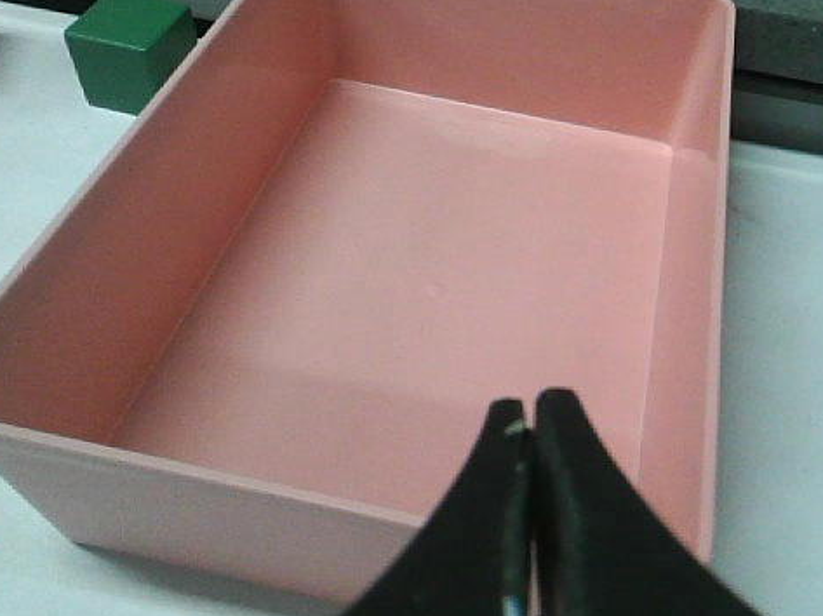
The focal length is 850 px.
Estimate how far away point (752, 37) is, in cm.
47.8
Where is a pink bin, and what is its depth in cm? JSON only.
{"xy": [421, 194], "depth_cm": 47.3}
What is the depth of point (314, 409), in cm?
37.4
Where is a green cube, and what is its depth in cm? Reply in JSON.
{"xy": [127, 42], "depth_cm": 46.5}
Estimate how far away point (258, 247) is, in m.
0.433
